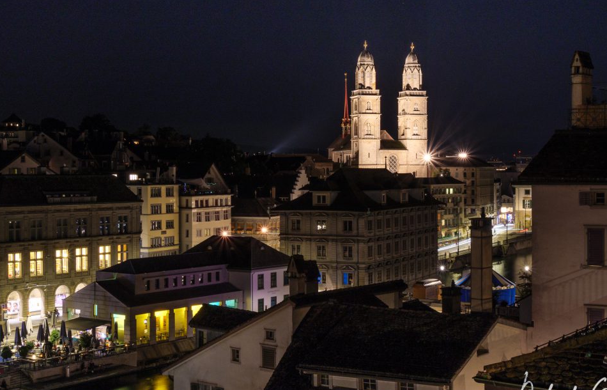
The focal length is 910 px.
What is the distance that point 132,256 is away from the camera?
75.3 meters

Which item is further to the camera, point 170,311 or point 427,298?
point 427,298

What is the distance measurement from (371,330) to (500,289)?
40769 millimetres

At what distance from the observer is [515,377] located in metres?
13.9

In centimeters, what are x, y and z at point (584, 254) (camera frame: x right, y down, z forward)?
(804, 171, 2594)

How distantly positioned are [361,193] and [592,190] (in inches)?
1963

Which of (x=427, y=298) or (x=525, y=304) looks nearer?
(x=525, y=304)

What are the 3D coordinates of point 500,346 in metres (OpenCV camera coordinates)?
(5.05, 3.87, 23.17)

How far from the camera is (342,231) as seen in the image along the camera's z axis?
240 ft

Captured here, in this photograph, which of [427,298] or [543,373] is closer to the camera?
[543,373]

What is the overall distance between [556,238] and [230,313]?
14.1 metres

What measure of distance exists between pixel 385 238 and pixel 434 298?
253 inches

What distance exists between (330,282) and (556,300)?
4641 centimetres

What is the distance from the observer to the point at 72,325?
5642 centimetres

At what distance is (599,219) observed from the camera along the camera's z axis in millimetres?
25675

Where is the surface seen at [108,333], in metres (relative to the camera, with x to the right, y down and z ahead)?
(-12.21, 8.68, 56.77)

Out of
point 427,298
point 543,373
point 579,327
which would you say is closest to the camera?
point 543,373

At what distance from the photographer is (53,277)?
68.0m

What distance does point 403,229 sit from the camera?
7881cm

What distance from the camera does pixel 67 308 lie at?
199 ft

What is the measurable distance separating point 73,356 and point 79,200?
72.4 ft

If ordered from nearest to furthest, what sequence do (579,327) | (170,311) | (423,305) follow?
(579,327)
(423,305)
(170,311)

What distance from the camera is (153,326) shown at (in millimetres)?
57802
